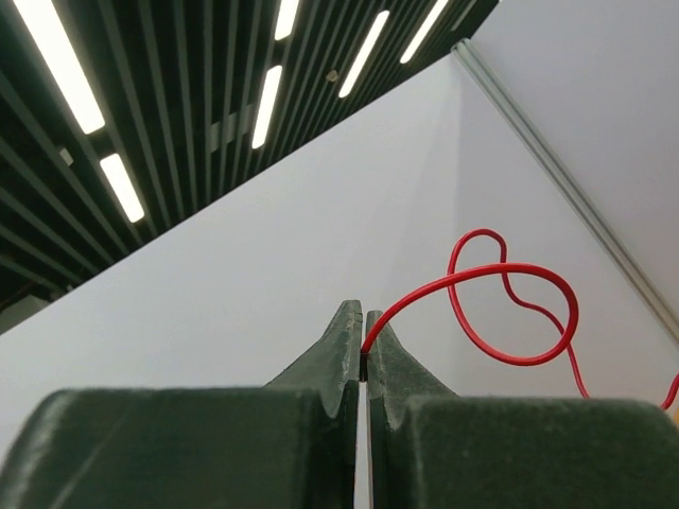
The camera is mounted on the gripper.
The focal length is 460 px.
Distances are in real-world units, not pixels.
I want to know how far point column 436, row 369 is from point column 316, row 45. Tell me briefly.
roughly 291 centimetres
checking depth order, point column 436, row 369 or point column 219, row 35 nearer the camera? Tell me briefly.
Closer: point column 436, row 369
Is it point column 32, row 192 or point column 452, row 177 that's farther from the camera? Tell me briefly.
Point column 32, row 192 is further.
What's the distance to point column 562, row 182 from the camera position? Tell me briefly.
I'd say 98 centimetres.
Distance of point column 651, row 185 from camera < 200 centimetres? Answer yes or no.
yes
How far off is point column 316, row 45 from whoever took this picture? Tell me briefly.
It's roughly 319 centimetres from the lens.
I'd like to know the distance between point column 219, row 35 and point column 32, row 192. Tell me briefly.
That's roughly 133 centimetres.
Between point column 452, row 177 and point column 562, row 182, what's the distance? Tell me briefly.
My estimate is 27 centimetres.
